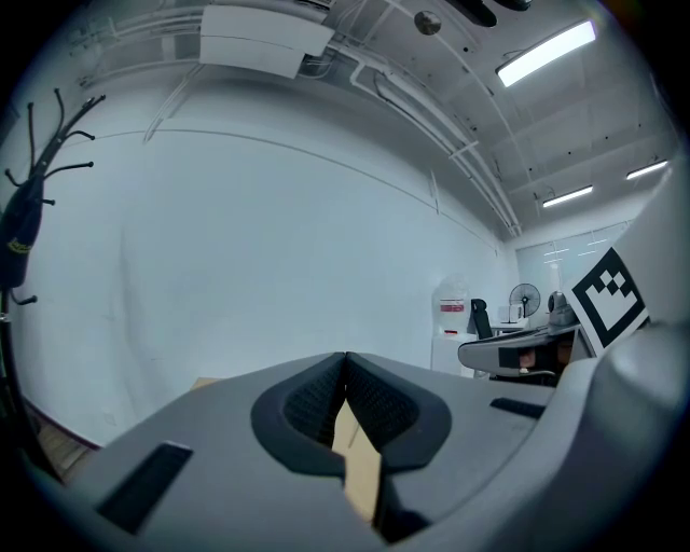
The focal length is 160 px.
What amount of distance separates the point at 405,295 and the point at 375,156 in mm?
1401

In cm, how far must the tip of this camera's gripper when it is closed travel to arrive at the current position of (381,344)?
113.8

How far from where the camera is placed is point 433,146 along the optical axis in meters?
2.190

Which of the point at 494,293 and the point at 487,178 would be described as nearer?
the point at 487,178

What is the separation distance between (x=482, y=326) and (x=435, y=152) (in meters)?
2.873

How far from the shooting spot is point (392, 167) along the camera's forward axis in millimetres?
1565

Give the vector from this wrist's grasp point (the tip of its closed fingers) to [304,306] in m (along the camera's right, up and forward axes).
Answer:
(-0.244, -0.141, 0.790)

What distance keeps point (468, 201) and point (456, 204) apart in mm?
772

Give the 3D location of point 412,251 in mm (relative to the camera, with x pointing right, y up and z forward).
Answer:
(609, 192, 1441)

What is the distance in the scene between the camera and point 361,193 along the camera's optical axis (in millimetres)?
1257

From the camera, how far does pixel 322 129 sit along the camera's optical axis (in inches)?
47.16

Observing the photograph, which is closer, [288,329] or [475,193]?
[288,329]

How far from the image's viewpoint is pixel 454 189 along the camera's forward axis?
7.657 ft

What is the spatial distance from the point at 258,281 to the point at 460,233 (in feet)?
8.535

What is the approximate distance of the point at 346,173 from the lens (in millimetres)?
1224

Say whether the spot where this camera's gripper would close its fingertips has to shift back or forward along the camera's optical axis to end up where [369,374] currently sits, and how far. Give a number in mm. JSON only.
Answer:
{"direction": "back", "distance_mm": 28}

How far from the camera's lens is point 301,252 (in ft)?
3.093

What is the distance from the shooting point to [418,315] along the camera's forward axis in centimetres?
136.4

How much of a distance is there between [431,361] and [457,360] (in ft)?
0.897

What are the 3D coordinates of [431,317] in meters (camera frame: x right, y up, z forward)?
(0.833, -0.440, 1.461)

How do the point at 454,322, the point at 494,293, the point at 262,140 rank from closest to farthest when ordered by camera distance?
the point at 262,140, the point at 454,322, the point at 494,293

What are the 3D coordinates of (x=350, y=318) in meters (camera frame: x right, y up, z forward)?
(0.030, -0.297, 1.030)

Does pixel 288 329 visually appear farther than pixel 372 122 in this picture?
No

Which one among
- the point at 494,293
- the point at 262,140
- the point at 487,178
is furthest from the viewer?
the point at 494,293

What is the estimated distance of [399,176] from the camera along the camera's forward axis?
62.33 inches

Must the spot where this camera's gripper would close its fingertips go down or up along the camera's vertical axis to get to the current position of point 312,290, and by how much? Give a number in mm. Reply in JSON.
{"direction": "down", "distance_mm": 52}

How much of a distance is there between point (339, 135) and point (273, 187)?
92.5 centimetres
